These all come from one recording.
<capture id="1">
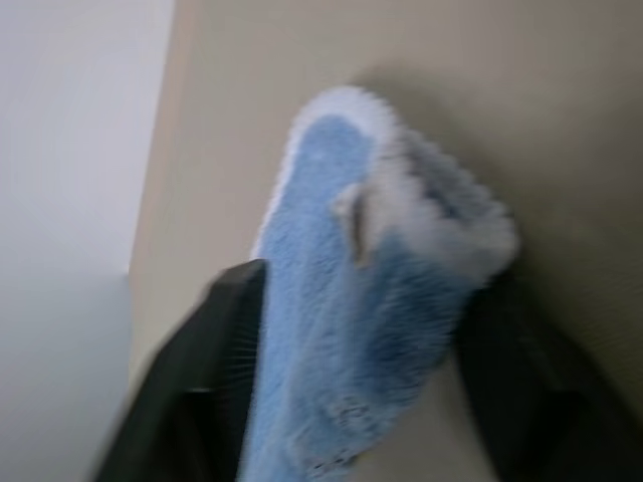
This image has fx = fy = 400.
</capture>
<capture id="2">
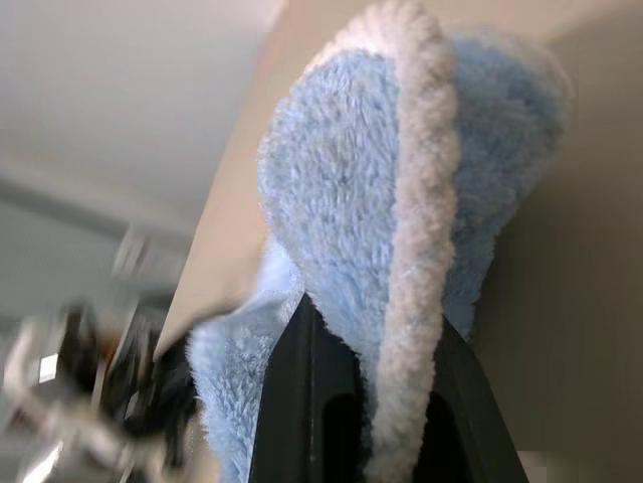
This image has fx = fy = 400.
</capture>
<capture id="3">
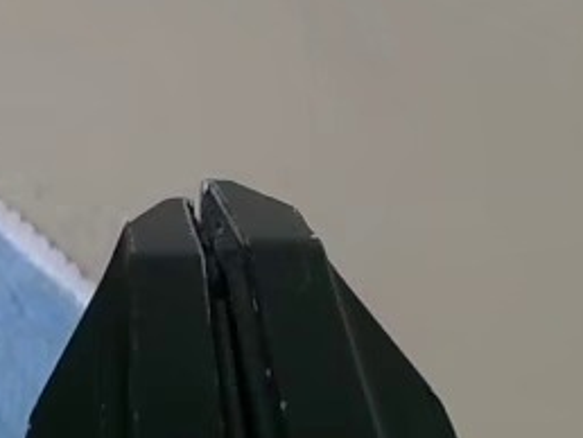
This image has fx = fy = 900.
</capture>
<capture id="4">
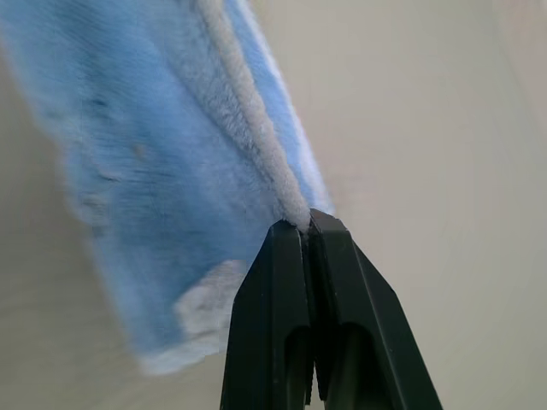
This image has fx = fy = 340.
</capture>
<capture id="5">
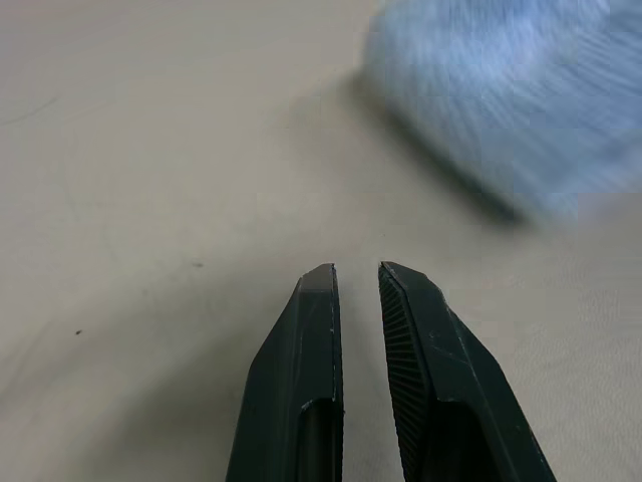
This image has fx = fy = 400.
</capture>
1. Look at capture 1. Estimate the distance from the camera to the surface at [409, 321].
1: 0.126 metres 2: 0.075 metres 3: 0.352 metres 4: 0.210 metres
2
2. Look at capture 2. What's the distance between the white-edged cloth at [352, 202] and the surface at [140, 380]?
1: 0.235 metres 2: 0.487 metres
1
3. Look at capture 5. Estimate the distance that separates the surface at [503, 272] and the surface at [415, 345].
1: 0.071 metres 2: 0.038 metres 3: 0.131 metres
1
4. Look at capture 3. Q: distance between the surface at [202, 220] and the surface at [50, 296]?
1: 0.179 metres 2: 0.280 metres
1
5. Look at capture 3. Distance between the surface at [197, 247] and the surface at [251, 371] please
0.015 metres.
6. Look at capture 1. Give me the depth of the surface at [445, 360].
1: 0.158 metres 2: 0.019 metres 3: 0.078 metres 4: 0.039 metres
3
